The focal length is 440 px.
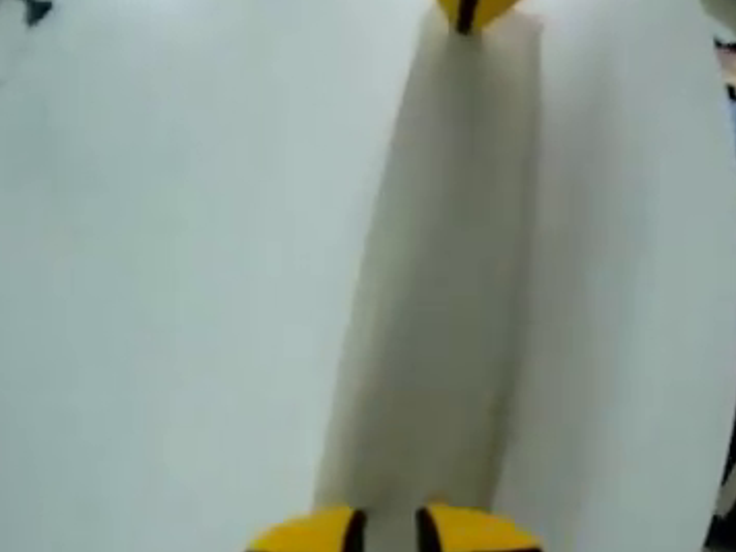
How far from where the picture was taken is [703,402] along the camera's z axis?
0.442 ft

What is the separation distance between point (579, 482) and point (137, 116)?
27.8 cm

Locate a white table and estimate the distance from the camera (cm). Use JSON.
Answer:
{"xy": [135, 284], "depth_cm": 17.6}

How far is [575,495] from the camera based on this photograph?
13.1cm

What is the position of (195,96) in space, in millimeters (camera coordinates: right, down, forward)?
(-93, -98, 206)

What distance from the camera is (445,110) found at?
18.1 cm

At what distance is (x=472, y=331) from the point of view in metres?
0.148

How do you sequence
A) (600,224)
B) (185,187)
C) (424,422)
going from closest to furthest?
(424,422) → (600,224) → (185,187)

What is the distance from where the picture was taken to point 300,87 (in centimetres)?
19.9

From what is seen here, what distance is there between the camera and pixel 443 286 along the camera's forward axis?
154 millimetres

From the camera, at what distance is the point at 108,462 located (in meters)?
0.152

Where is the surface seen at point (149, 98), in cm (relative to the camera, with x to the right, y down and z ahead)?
(-12.6, -10.4, 21.2)

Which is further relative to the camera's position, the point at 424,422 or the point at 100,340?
the point at 100,340

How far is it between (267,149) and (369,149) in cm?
4.6

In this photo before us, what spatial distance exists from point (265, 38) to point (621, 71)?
19.7 centimetres

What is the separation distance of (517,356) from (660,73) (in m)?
0.190

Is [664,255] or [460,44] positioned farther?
[460,44]

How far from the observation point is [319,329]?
0.161m

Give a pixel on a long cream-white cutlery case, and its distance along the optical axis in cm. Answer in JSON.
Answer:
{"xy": [435, 304], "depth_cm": 15.1}
